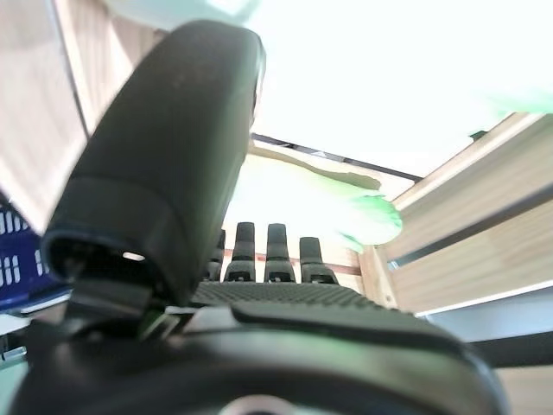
What's the camera depth reading for point [15, 296]? Reply in plain English.
It's about 55.3 cm away.
At what distance from the camera does point [300, 176] appear? Reply in plain English.
28.2 cm or so.
What's the distance to point [17, 297] from the camera position? Reply in plain English.
About 55.4 cm from the camera.
What depth would a depth sensor at the camera report for point [376, 207]? Reply in plain English.
Roughly 29.3 cm.
What's the distance between point [300, 176] and point [15, 296]? Reply in plain English.
Roughly 66.5 cm.
How far apart are point [376, 207] and point [17, 297] in real space, point to point? Reply in plain English.
About 72.4 cm apart.
